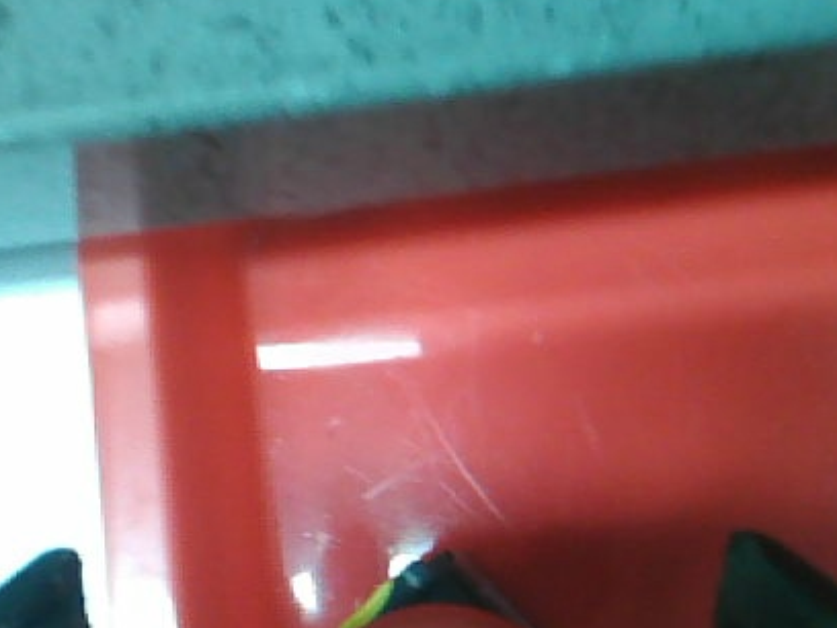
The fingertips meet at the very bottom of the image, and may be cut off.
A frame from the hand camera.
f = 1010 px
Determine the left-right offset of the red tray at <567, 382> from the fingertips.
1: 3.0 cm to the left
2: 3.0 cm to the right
2
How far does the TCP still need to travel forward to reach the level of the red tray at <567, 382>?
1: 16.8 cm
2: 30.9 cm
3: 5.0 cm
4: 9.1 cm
4
